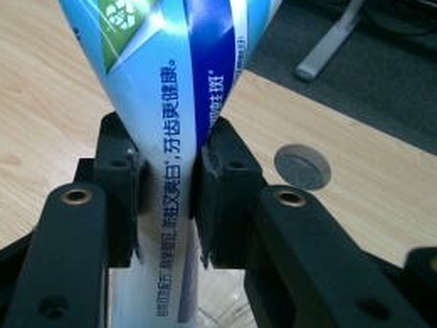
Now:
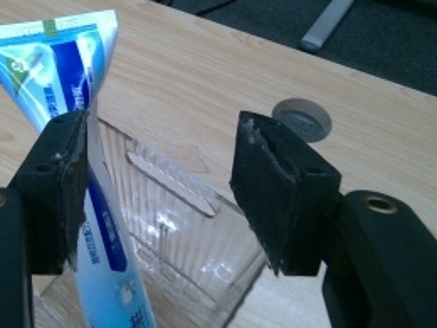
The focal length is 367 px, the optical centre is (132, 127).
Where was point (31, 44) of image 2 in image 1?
moved
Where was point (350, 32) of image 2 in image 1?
[344, 64]
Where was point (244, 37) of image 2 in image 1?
[250, 77]
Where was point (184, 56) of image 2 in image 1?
hidden
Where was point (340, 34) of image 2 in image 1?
[334, 65]
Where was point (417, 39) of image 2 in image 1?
[407, 76]
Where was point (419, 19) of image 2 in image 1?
[409, 57]
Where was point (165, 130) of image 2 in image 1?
hidden
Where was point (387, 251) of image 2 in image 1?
on the gripper
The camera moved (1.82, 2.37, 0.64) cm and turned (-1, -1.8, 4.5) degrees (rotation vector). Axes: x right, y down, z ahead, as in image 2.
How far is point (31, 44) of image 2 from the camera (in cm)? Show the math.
Same point in image 1: it moved, so can't triangulate
Depth ~ 14.8 cm
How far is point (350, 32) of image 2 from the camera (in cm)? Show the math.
Same point in image 1: (344, 64)
Lens distortion: small
Without the rotation = (344, 64) rotated by (1, 1.8, -4.5) degrees = (354, 39)
Shift in y = 39 - 32 = 7 px, too small to triangulate
Depth ~ 132.8 cm
